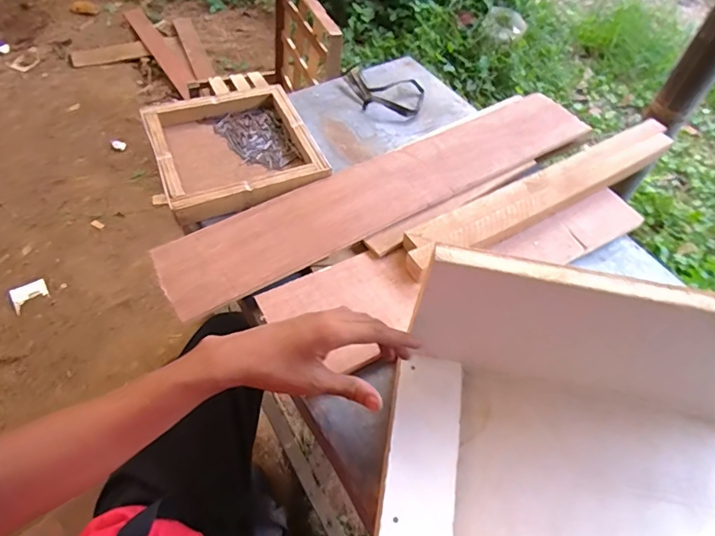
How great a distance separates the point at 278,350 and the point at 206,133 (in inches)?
19.57

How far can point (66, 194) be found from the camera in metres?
1.542

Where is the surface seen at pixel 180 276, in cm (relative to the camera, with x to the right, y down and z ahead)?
(-21.6, 1.0, 56.7)

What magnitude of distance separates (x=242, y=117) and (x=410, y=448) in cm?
58.9

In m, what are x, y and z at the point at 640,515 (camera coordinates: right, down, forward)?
(0.268, 0.235, 0.439)

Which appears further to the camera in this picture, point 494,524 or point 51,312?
point 51,312

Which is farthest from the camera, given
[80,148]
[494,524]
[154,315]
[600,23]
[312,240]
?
[600,23]

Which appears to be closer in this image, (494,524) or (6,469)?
(6,469)

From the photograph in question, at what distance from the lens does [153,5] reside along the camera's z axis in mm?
2268

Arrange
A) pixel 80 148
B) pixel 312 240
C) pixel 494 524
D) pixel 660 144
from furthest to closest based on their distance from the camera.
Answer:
pixel 80 148, pixel 660 144, pixel 312 240, pixel 494 524

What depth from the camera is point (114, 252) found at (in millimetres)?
1378

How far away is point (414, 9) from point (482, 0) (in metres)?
0.318

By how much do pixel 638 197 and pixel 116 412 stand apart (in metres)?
1.713

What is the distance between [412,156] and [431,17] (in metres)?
1.556

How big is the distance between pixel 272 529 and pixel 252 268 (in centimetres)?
60.4

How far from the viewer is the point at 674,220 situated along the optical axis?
156.6 centimetres

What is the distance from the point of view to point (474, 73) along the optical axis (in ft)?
6.453

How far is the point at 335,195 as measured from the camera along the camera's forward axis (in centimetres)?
65.2

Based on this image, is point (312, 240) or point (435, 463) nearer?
point (435, 463)

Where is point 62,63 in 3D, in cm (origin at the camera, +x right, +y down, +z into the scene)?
(-128.2, -89.0, 201.4)

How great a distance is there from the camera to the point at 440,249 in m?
0.389

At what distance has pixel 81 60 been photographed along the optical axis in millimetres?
2037

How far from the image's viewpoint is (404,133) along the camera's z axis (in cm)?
79.2
